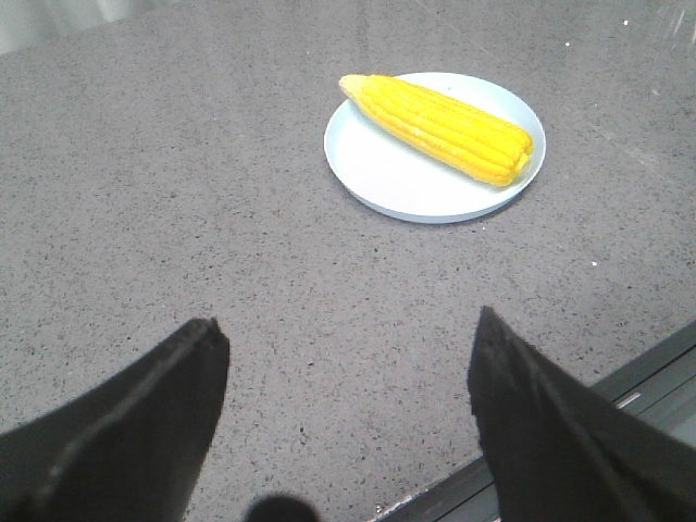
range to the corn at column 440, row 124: 42.4 cm
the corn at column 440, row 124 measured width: 4.9 cm
